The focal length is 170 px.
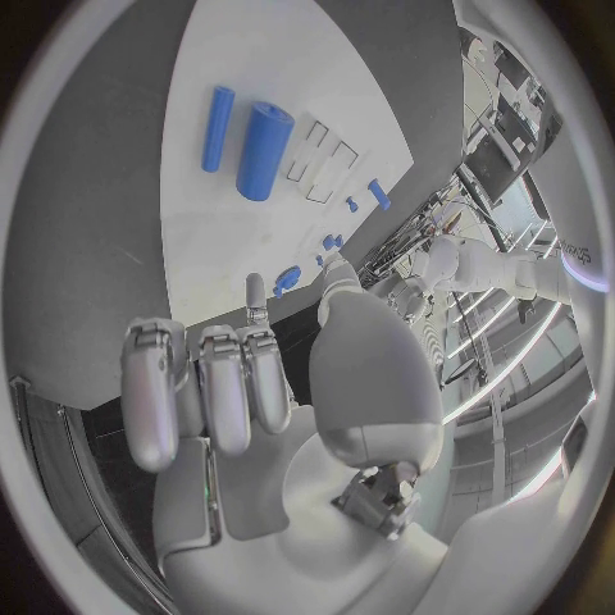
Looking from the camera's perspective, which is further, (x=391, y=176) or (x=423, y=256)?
(x=423, y=256)

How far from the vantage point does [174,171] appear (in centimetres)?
9.7

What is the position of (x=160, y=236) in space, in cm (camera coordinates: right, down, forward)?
(-14.5, -5.8, 13.7)

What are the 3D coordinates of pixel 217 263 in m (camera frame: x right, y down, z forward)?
(-0.117, -0.048, 0.219)

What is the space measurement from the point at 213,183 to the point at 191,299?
0.17 meters

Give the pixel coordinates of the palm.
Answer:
[322, 509]

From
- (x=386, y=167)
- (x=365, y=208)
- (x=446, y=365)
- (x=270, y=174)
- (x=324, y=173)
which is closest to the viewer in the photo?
(x=270, y=174)

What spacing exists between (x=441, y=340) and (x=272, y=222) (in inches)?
151.47

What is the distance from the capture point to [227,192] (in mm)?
146

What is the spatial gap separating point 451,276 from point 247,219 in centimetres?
45.4

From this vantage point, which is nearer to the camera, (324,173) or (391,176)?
(324,173)

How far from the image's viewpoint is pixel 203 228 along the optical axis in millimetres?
160

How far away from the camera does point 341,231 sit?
34.8 cm

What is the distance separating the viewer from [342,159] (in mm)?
167

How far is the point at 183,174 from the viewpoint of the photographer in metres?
0.10

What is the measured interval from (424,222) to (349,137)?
741 millimetres

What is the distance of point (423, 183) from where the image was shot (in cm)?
38.8

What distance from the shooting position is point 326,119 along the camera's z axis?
131 millimetres
